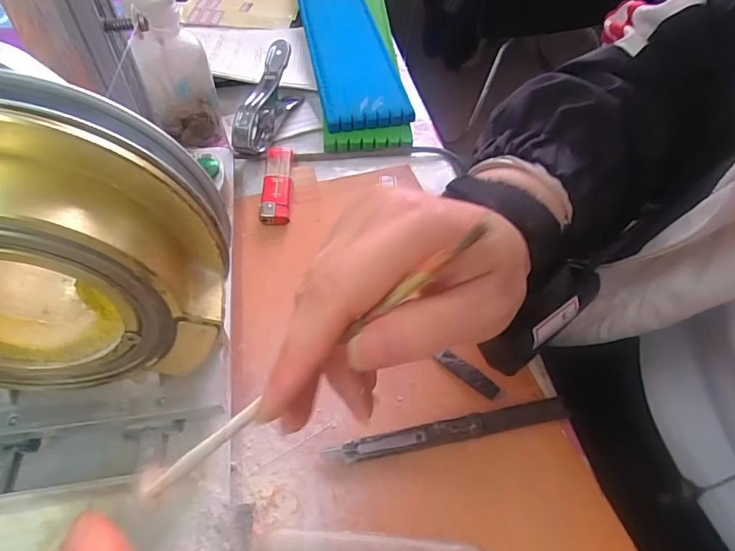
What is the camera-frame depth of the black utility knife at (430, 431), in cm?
25.7
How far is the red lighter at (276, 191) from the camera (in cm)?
38.8
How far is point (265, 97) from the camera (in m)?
0.405
